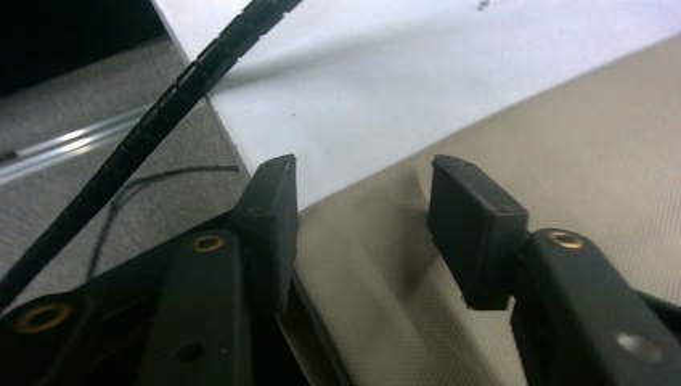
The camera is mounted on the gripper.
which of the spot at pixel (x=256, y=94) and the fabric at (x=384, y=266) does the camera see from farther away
the spot at pixel (x=256, y=94)
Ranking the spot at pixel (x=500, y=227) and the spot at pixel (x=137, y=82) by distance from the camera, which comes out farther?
the spot at pixel (x=137, y=82)
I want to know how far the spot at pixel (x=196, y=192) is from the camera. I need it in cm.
around 88.4 cm
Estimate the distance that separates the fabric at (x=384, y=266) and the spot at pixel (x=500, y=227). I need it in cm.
around 4.2 cm
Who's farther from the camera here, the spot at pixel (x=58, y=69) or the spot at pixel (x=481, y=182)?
the spot at pixel (x=58, y=69)
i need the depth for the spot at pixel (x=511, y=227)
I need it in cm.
around 7.5 cm
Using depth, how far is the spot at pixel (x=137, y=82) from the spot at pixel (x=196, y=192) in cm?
around 42.2 cm
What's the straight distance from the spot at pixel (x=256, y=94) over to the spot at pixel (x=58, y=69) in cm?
around 113.2 cm
